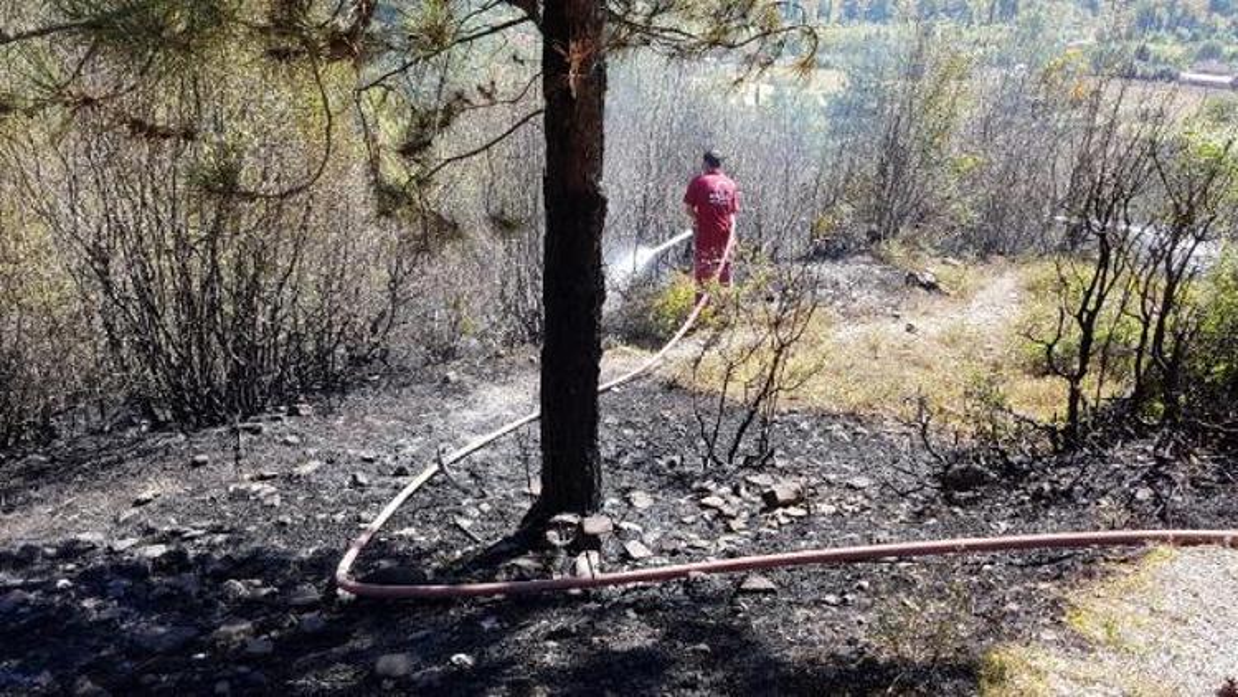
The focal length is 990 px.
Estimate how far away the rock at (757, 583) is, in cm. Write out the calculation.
Opposite edges: (738, 587), (777, 587)
True size ≈ 13.4 cm
Size in the image = 777 - 738 = 39 px
Depth = focal length × true size / size in the image = 990 × 13.4 / 39 = 340.2 cm
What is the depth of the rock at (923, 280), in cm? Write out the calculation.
Opposite edges: (904, 278), (940, 285)
True size ≈ 37.3 cm
Size in the image = √((940 - 904)² + (285 - 278)²) = 37 px
Depth = focal length × true size / size in the image = 990 × 37.3 / 37 = 998.0 cm
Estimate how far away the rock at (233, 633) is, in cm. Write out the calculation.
Opposite edges: (213, 639), (254, 627)
True size ≈ 14.7 cm
Size in the image = √((254 - 213)² + (639 - 627)²) = 43 px
Depth = focal length × true size / size in the image = 990 × 14.7 / 43 = 338.4 cm
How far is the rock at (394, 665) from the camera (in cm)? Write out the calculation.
Opposite edges: (374, 666), (414, 663)
True size ≈ 12.5 cm
Size in the image = √((414 - 374)² + (666 - 663)²) = 40 px
Depth = focal length × true size / size in the image = 990 × 12.5 / 40 = 309.4 cm
